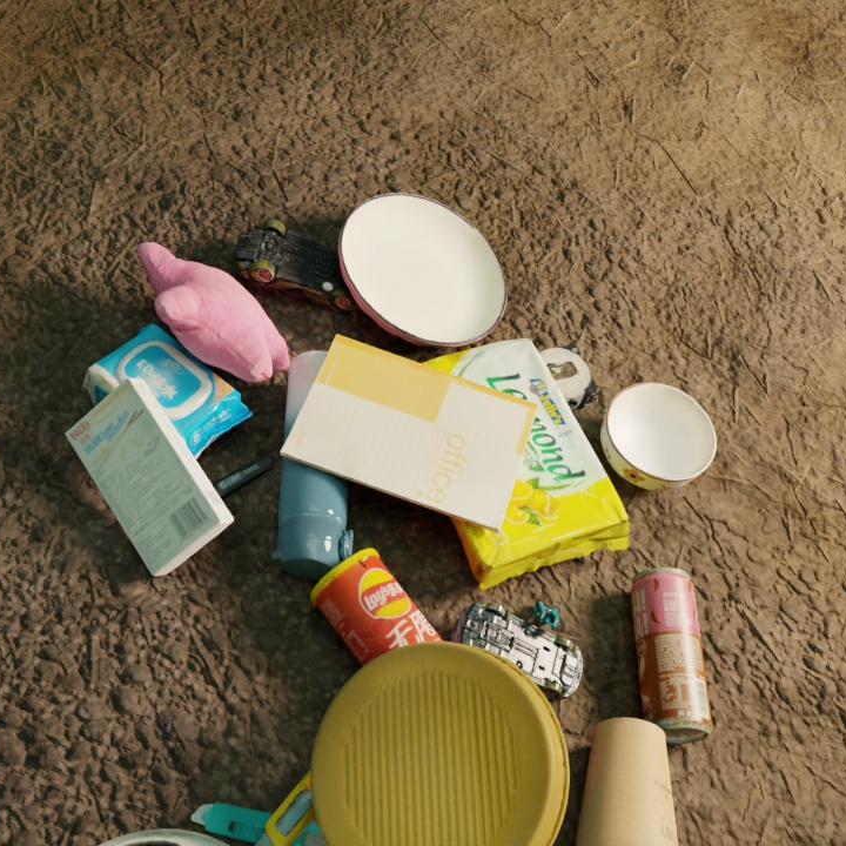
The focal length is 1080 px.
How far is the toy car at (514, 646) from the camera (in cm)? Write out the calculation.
Opposite edges: (461, 614), (580, 684)
Real span ≈ 12.1 cm
Span in the image = sqrt((580 - 461)^2 + (684 - 614)^2) = 138 px
Distance = focal length * real span / span in the image = 1080 * 12.1 / 138 = 94.7 cm
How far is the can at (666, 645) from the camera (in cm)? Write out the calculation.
Opposite edges: (656, 568), (682, 743)
Real span ≈ 15.8 cm
Span in the image = sqrt((682 - 656)^2 + (743 - 568)^2) = 177 px
Distance = focal length * real span / span in the image = 1080 * 15.8 / 177 = 96.4 cm
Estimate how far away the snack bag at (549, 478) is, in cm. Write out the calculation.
Opposite edges: (491, 342), (554, 564)
Real span ≈ 22.1 cm
Span in the image = sqrt((554 - 491)^2 + (564 - 342)^2) = 231 px
Distance = focal length * real span / span in the image = 1080 * 22.1 / 231 = 103.3 cm
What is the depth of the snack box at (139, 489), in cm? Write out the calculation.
Opposite edges: (98, 403), (195, 553)
Real span ≈ 15.7 cm
Span in the image = sqrt((195 - 98)^2 + (553 - 403)^2) = 179 px
Distance = focal length * real span / span in the image = 1080 * 15.7 / 179 = 94.7 cm
